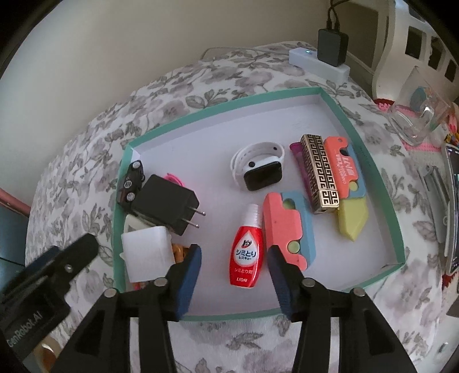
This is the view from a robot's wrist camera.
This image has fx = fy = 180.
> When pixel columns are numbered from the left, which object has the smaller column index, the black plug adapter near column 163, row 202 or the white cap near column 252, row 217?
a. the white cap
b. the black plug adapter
b
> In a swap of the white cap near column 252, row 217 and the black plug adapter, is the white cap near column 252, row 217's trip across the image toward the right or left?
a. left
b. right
a
